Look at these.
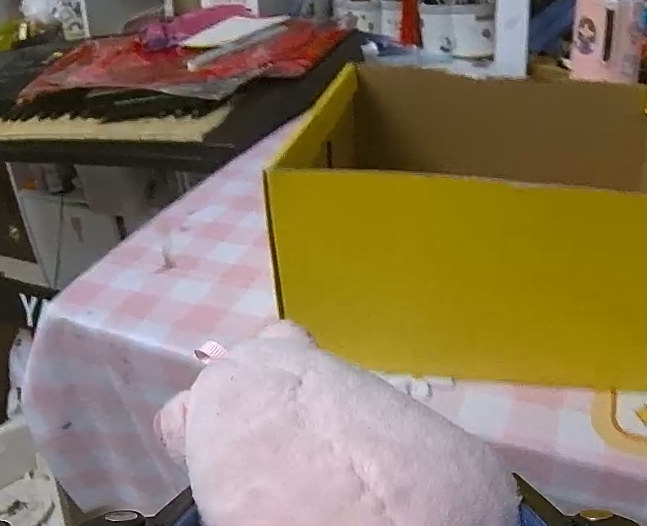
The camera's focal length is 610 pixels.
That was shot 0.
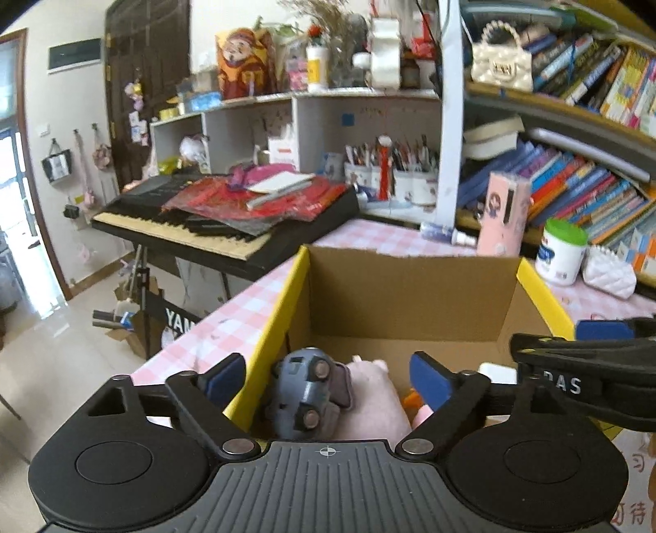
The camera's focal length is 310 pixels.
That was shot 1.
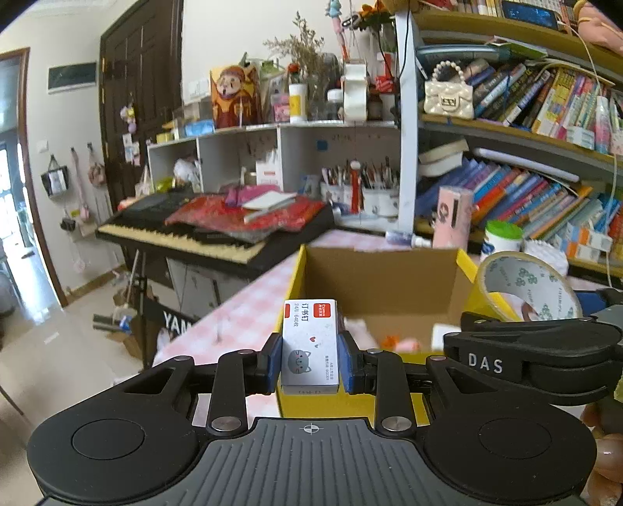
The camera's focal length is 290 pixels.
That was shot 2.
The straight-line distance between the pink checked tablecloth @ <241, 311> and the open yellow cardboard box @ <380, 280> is twenty-three centimetres.
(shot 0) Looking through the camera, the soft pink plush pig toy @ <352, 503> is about ten centimetres away.
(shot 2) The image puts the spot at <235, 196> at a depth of eighty-six centimetres.
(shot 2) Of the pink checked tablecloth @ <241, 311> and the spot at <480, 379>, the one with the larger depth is the pink checked tablecloth @ <241, 311>.
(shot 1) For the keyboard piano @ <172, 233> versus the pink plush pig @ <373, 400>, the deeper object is the keyboard piano.
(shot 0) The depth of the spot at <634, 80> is sixty-three centimetres.
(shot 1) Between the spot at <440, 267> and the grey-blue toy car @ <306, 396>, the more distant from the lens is the spot at <440, 267>.
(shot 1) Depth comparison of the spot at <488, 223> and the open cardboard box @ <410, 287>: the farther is the spot at <488, 223>.
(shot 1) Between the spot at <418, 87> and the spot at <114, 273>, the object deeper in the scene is the spot at <114, 273>.
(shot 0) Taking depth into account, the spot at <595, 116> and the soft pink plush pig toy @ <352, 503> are forty-two centimetres apart.
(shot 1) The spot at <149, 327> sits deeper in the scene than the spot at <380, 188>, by fifty-five centimetres.
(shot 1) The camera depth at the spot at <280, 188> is sixty-seven centimetres.
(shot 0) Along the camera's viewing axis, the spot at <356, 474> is eleven centimetres out.
